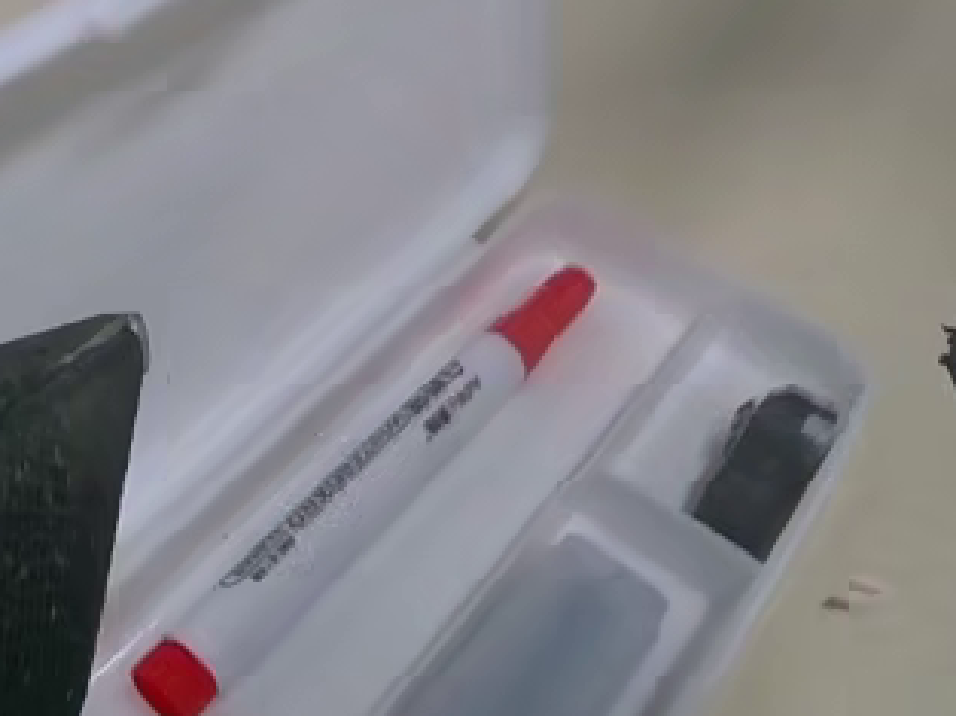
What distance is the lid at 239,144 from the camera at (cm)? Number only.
21.5
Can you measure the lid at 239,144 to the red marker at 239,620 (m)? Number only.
0.085
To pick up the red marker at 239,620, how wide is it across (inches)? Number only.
0.6
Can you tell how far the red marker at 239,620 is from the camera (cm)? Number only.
21.5
